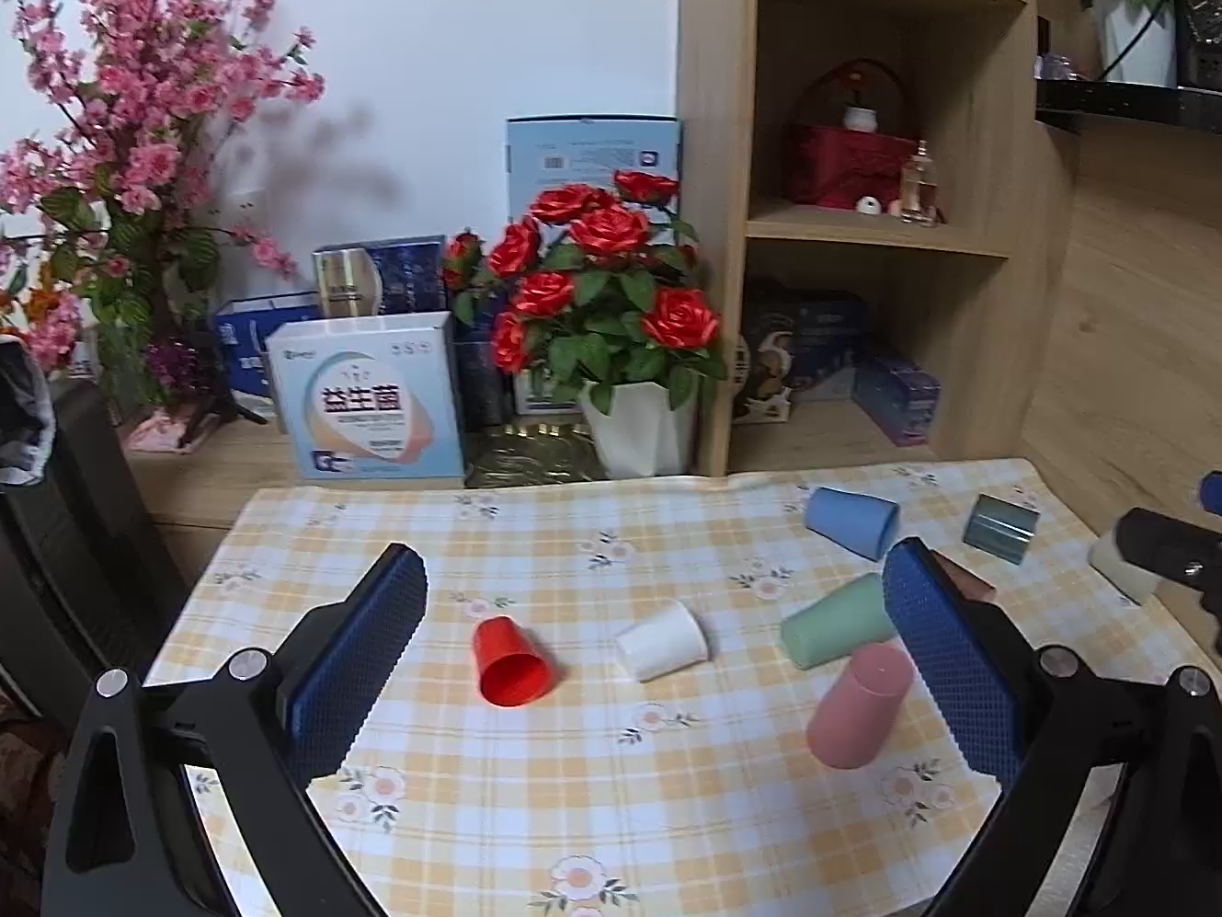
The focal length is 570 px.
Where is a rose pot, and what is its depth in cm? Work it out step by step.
Location: (642, 437)
Opposite edges: (591, 432), (693, 428)
Span in the image = √((693 - 591)² + (432 - 428)²) = 102 px
Real span ≈ 13.4 cm
Distance from the camera = focal length · real span / span in the image = 570 · 13.4 / 102 = 74.9 cm
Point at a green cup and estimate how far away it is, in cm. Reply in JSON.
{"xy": [846, 620], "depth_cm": 46.8}
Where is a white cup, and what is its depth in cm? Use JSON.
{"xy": [662, 645], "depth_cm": 45.5}
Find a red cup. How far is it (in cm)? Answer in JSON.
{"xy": [514, 673], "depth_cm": 45.6}
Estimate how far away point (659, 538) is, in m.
0.658
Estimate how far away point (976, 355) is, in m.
0.770
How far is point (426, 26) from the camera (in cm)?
76.7
